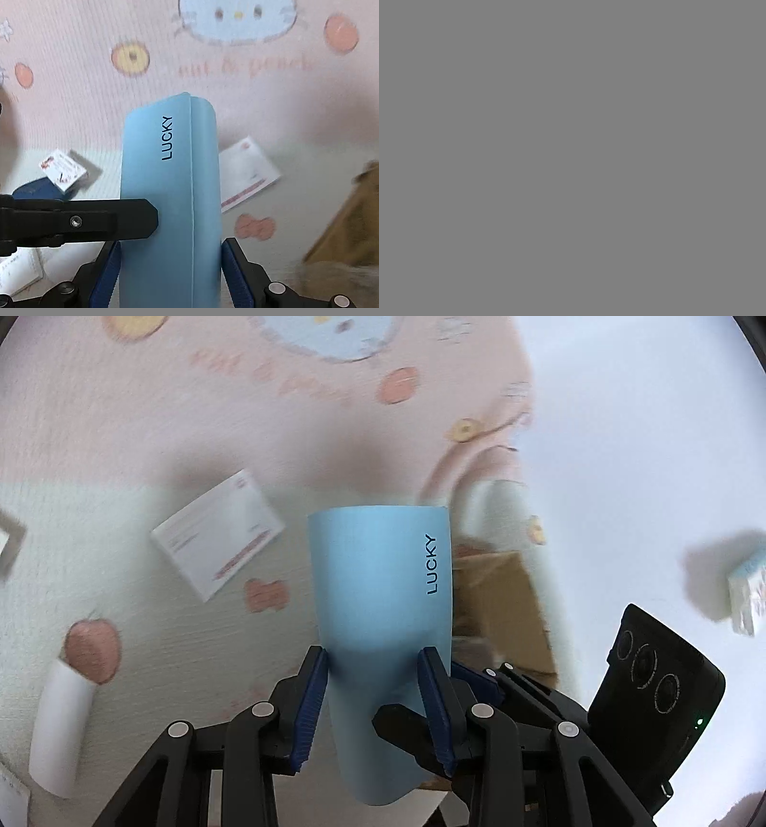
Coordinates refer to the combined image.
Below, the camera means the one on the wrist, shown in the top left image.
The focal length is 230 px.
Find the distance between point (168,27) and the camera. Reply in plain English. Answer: Approximately 13.1 in.
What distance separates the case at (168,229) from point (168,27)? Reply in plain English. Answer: I'd say 13.0 in.
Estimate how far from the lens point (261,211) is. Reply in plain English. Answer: Approximately 12.7 in.
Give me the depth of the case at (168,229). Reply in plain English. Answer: The depth is 4.3 in.
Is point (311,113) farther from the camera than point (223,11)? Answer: Yes.
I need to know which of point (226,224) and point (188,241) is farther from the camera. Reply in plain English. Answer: My answer is point (226,224).
